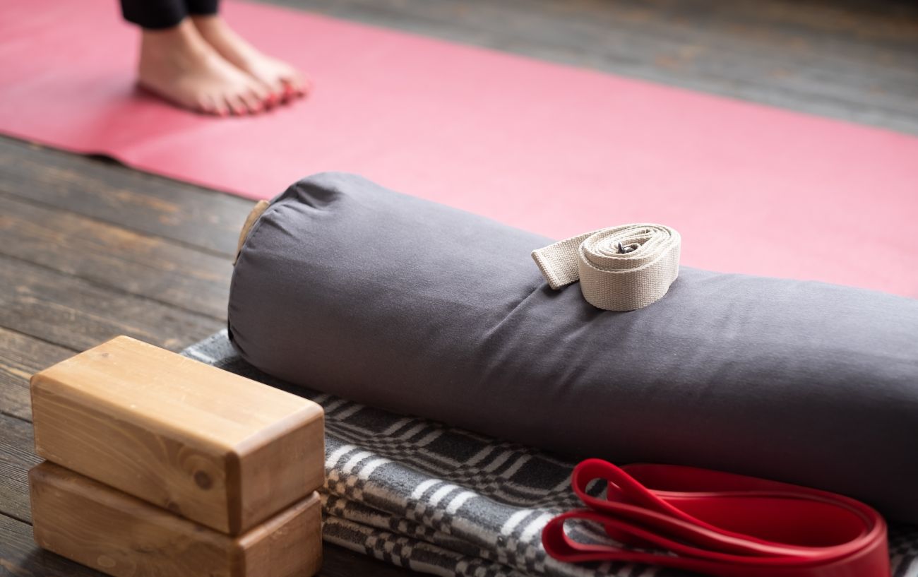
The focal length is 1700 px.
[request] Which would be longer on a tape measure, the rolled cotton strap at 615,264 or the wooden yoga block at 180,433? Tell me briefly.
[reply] bigger is the wooden yoga block
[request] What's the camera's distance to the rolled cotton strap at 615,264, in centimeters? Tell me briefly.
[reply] Close to 130cm.
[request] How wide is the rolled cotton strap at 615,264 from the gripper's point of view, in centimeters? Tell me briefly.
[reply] Probably around 6cm.
